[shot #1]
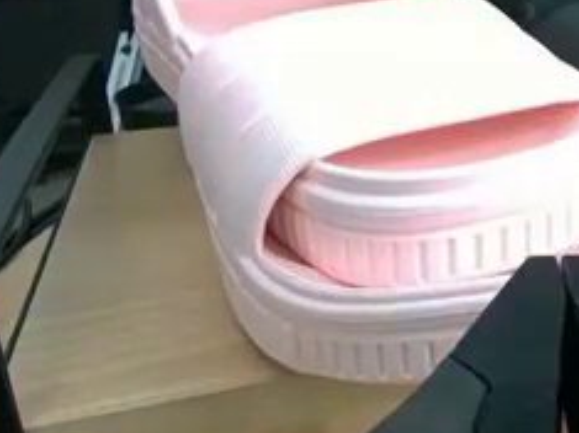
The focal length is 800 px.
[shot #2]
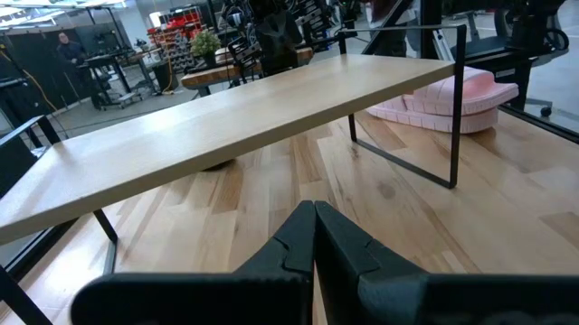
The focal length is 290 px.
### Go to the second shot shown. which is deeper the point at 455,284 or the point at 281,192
The point at 281,192 is farther.

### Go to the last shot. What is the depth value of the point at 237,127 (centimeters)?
Approximately 24.8 centimetres.

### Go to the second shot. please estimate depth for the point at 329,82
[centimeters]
About 31.8 centimetres.

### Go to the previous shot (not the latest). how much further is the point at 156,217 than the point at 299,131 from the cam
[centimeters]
Roughly 8.9 centimetres farther from the camera.

